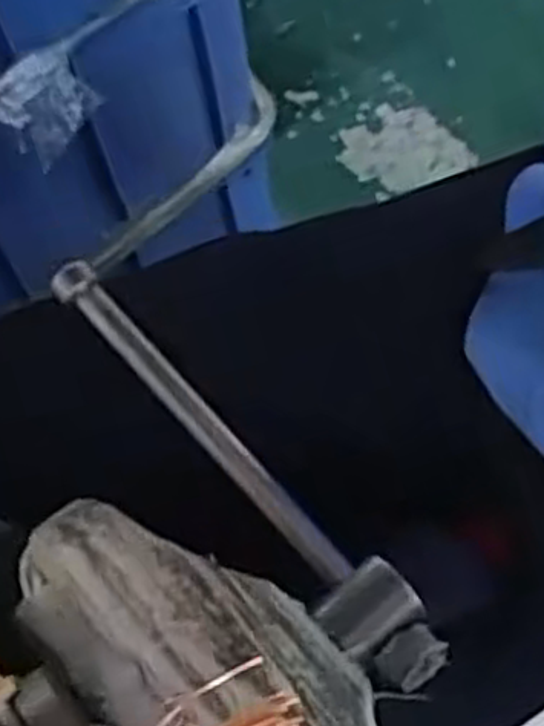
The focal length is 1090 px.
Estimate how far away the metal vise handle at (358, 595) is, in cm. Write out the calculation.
Endpoints: (53, 276), (432, 677)
Physical span ≈ 14.8 cm
Apparent span = √((432 − 53)² + (677 − 276)²) = 552 px
Distance = focal length × physical span ÷ apparent span = 1090 × 14.8 ÷ 552 = 29.2 cm
